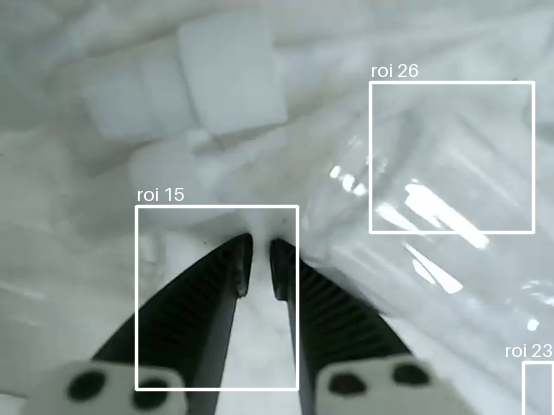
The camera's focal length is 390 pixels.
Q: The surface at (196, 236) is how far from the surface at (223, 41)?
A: 6.2 cm
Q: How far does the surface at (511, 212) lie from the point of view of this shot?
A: 11.9 cm
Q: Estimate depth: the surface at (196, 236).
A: 12.8 cm
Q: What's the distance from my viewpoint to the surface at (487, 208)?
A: 11.9 cm
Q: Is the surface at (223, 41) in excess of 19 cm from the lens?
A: no
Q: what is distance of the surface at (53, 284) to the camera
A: 13.9 cm
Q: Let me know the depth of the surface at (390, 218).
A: 12.2 cm
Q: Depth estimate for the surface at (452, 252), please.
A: 12.7 cm
